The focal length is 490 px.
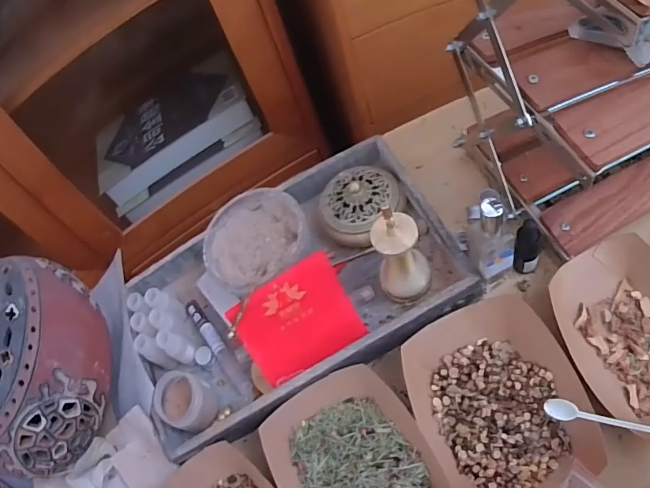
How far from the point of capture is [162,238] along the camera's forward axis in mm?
737

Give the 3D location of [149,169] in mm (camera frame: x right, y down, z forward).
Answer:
(-275, -113, 712)

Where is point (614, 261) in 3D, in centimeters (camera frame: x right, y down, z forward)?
(24.5, 1.3, 36.3)

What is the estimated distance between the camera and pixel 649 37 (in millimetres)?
274

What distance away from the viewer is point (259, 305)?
15.18 inches

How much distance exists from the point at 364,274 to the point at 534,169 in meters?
0.182

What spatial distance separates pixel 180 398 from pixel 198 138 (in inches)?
15.92

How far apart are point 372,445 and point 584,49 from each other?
352 millimetres

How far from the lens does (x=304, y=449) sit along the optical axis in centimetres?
37.3

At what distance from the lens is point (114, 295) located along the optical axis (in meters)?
0.479

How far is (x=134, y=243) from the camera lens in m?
0.718

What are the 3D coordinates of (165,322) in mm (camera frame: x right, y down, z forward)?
(-149, 67, 428)

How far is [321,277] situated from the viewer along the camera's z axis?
15.30 inches

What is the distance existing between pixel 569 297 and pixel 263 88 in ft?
1.531

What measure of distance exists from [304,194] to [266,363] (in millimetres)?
163

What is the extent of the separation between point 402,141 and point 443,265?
153 millimetres

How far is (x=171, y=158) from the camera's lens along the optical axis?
705 millimetres

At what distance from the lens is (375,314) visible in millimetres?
416
